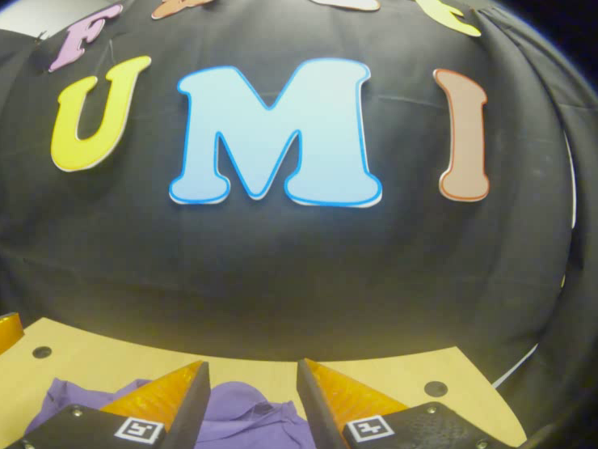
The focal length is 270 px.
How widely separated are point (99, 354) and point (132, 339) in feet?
0.302

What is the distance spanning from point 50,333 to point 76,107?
0.645 meters

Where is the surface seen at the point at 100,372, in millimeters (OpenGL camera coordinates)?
(-362, -314, -302)

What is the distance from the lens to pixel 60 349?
0.312 m

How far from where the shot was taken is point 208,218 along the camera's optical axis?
1.341 ft

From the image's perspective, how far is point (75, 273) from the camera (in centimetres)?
41.7

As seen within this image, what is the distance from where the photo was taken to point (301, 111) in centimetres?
38.2

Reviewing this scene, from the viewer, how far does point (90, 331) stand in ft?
1.391

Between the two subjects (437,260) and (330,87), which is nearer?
(330,87)

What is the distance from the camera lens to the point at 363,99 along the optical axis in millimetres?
378

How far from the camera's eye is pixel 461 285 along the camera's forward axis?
1.450ft

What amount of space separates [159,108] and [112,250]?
0.336 m

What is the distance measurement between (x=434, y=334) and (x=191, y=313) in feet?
1.656

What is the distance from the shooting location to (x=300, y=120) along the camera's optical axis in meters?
0.383

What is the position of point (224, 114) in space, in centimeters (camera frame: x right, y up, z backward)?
(-11.9, 21.7, -39.6)

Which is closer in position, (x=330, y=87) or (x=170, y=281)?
(x=330, y=87)

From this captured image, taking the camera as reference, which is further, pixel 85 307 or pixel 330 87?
pixel 85 307

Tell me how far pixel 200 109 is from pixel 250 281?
359 mm

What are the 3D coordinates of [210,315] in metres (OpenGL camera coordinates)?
(-0.158, -0.187, -0.425)

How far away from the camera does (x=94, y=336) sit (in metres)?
0.402

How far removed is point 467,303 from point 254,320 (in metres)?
0.449
